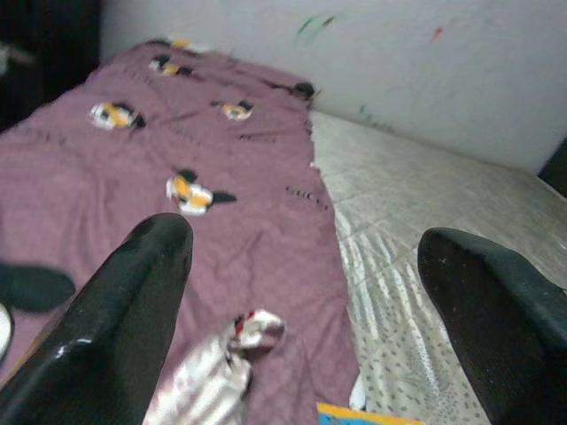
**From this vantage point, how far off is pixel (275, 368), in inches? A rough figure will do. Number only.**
13

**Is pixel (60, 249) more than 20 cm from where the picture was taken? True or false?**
True

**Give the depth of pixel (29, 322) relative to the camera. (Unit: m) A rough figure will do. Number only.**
0.36

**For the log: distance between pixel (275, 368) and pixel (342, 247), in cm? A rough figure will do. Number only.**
38

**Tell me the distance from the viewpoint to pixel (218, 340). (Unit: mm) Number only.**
342

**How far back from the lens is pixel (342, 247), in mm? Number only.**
681

